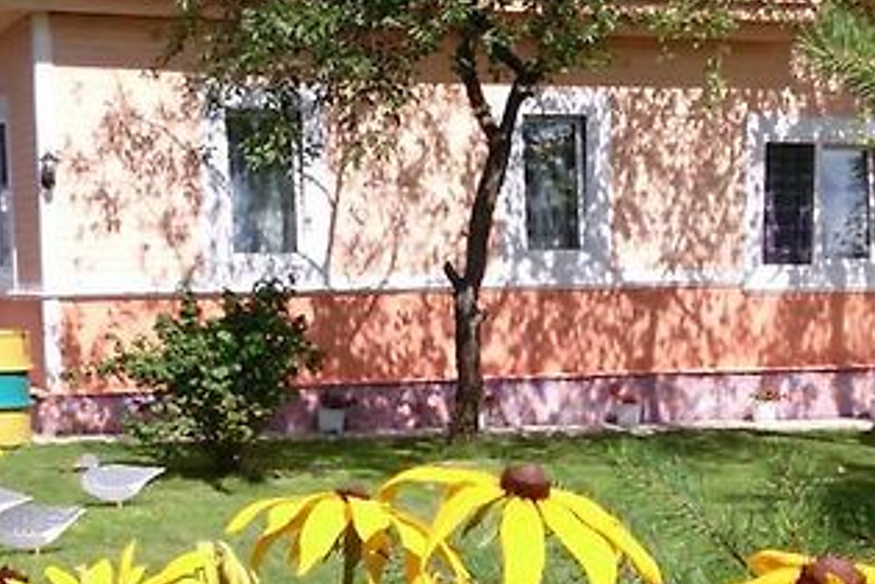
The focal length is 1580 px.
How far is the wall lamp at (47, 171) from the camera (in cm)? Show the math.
Edge pixels: (48, 151), (48, 196)
True size ≈ 35.2 cm
Size in pixels = 196 − 151 = 45 px
Depth = focal length × true size / size in pixels = 1580 × 35.2 / 45 = 1235.9 cm
